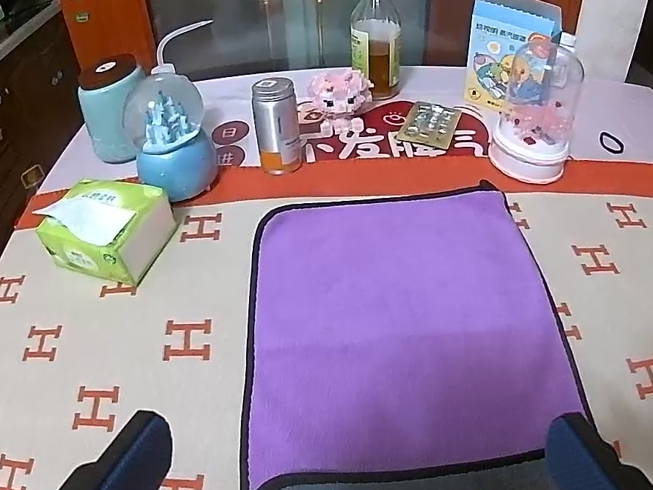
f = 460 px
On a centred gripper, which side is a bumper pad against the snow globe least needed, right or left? right
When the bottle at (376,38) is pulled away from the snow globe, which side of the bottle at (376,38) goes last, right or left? left
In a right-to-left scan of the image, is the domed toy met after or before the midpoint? before
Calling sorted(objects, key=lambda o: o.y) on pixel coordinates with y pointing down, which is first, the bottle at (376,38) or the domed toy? the bottle
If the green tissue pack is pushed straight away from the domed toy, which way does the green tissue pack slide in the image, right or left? left
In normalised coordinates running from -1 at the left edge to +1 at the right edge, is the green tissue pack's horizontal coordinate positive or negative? negative
